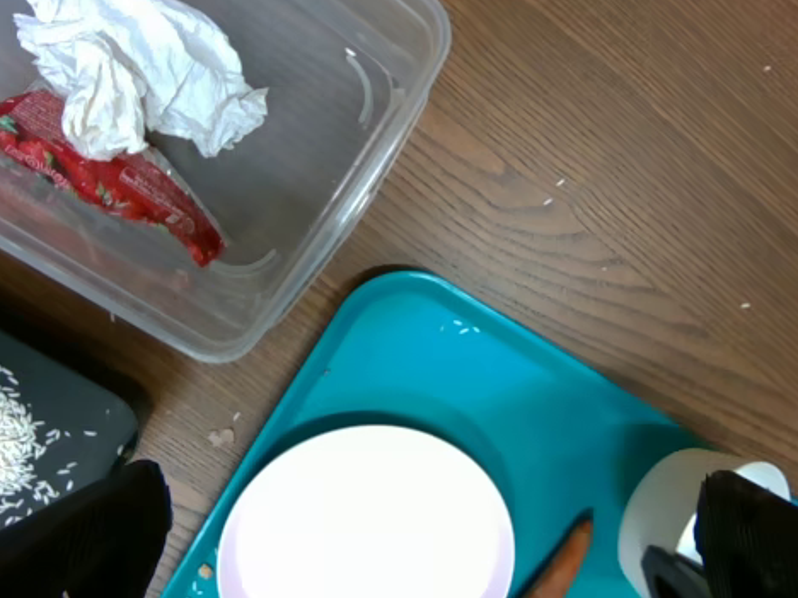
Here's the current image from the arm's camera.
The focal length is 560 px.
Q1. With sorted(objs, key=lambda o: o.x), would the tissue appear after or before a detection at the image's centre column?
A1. before

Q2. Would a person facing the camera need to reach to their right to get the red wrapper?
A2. yes

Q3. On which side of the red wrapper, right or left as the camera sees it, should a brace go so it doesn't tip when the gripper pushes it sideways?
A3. left

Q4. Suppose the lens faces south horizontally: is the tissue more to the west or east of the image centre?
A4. east

